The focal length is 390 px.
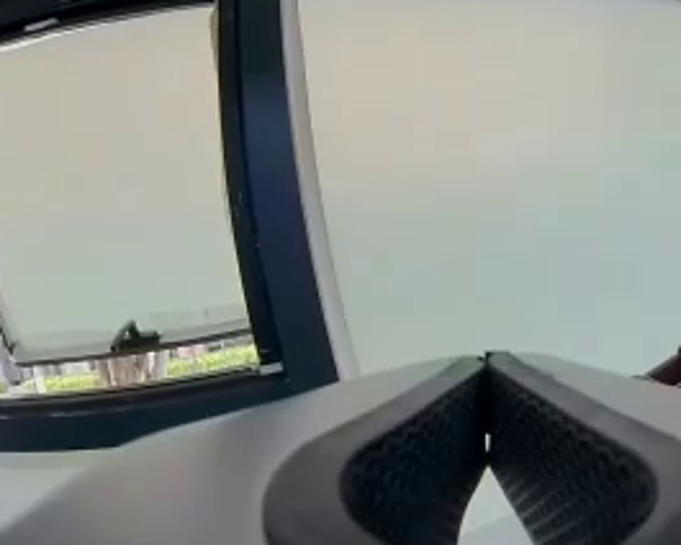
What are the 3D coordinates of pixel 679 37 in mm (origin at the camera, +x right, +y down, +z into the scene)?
(1055, -727, 759)

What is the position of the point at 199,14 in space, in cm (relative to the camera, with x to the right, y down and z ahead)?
(-34.3, -52.6, 74.8)

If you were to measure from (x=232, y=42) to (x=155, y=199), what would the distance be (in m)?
0.37

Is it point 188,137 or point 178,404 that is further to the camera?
point 188,137

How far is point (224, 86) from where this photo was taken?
0.68 meters

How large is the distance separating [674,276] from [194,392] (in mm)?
1114

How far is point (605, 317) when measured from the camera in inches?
30.70

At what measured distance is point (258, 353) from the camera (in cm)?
69.7

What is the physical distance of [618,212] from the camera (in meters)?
0.77

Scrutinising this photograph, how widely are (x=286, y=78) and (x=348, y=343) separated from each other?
0.49m

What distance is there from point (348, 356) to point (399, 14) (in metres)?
0.74

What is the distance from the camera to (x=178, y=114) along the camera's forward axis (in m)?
0.80

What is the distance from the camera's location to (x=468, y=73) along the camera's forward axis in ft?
2.48

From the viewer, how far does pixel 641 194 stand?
772 mm

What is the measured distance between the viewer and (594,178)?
768 mm

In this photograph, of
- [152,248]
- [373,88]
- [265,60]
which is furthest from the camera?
[152,248]

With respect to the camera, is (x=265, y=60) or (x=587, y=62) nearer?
(x=265, y=60)

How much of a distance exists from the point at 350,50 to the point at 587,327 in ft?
2.70

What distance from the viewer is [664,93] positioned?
76.3 centimetres

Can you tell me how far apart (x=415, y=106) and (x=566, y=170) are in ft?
1.28

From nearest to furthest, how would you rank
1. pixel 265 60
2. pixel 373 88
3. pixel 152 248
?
pixel 265 60 < pixel 373 88 < pixel 152 248

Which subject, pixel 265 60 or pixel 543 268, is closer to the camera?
pixel 265 60

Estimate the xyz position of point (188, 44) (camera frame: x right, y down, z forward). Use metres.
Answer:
(-0.358, -0.462, 0.772)
